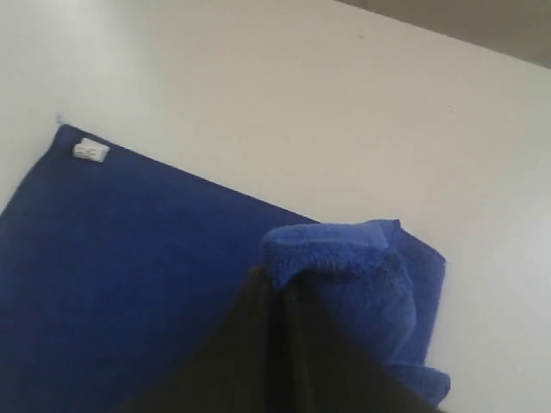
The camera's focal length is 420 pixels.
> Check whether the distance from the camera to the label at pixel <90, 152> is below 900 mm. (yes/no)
Yes.
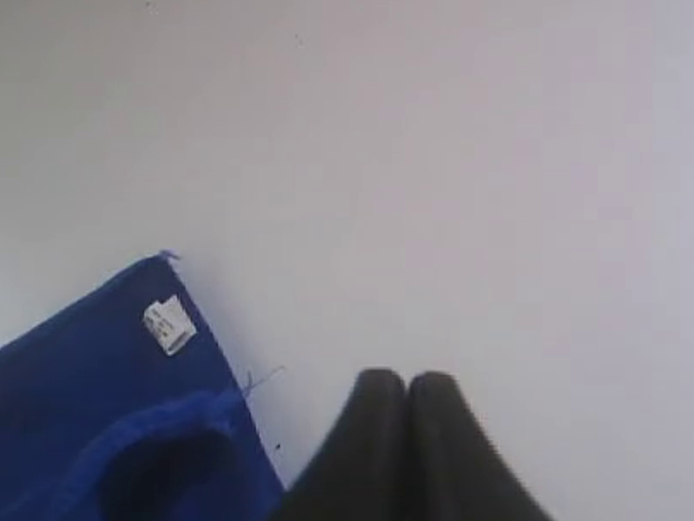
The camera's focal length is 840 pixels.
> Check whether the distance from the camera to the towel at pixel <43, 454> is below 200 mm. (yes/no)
No.
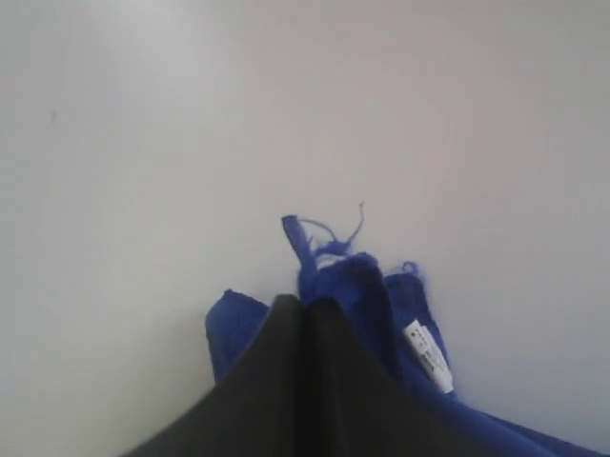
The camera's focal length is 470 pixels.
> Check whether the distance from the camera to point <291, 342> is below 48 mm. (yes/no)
No.
